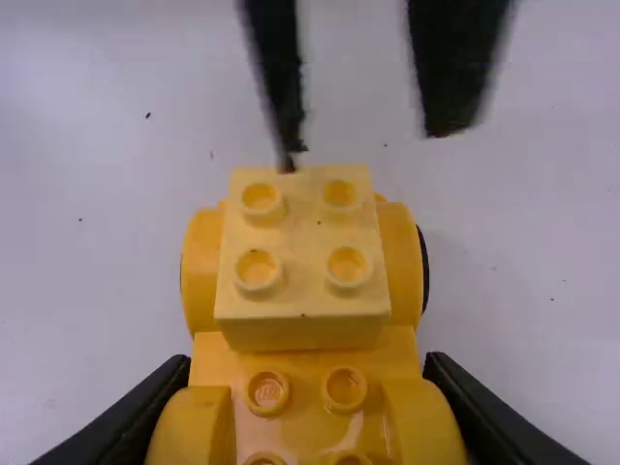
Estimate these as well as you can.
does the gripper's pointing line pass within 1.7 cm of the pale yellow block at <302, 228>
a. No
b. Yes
a
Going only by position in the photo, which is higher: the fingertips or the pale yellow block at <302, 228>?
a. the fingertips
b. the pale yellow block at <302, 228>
b
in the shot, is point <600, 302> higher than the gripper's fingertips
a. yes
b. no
a
